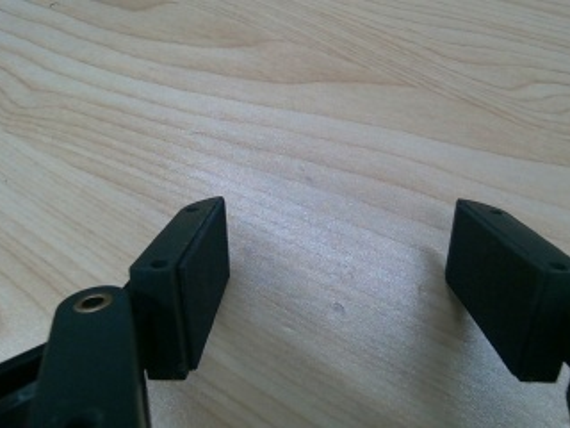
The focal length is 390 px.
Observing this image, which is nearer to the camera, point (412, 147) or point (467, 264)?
point (467, 264)

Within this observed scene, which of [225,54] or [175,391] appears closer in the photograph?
[175,391]

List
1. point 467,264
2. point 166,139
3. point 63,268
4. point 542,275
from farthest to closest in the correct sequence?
point 166,139, point 63,268, point 467,264, point 542,275

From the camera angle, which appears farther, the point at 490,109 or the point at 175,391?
the point at 490,109

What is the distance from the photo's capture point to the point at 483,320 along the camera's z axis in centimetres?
7.7

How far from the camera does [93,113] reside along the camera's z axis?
13.9 cm

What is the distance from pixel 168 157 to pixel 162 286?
72 mm

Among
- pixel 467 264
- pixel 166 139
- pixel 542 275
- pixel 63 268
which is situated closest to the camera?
pixel 542 275

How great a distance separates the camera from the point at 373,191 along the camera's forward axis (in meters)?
0.118

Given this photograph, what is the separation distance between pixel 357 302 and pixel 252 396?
0.035 m

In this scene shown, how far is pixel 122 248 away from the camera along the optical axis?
11.3 centimetres

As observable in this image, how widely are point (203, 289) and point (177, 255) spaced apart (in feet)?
0.038

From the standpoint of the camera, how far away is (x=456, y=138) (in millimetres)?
127

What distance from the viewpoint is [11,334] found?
10.3 centimetres

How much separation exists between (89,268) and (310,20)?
0.409 ft

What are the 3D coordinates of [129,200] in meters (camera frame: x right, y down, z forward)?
(-0.047, -0.004, 0.121)

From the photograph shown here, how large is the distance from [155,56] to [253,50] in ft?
0.124

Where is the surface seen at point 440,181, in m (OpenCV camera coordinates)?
(0.049, -0.010, 0.119)

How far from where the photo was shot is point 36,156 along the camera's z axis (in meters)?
0.131

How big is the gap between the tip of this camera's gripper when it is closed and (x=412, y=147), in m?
0.042

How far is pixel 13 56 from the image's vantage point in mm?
155

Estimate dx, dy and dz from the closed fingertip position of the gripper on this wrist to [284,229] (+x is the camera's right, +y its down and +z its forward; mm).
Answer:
(-16, -2, 2)

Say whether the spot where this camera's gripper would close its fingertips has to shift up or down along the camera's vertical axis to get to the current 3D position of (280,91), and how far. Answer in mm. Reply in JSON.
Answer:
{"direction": "up", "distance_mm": 50}

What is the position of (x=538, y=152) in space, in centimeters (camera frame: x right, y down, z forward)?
(8.4, -2.0, 12.3)

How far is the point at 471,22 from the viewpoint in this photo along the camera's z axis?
15.5 cm

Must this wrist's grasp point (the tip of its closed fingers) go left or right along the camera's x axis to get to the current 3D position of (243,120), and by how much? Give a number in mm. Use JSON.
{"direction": "left", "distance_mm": 30}

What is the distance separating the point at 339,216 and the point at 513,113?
76 mm
